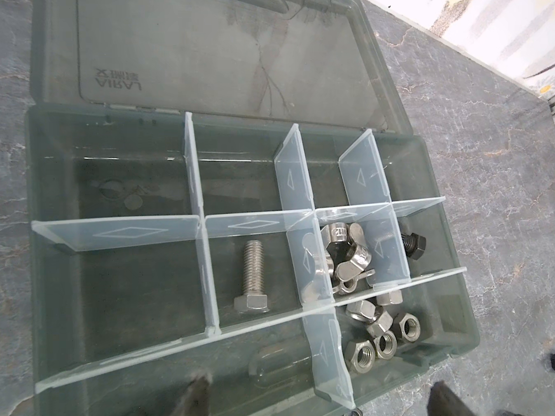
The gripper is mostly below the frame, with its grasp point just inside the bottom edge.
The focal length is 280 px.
Approach-axis distance from fingertips to the silver screw at pixel 252,274, please. [cm] 11cm
What distance is the black screw at pixel 413,244 from the camera at? [cm] 28cm
In order to align with the black screw at pixel 413,244, should the arm translate left or right? right
For the next grasp on the silver screw at pixel 252,274, shift left or shift right? left
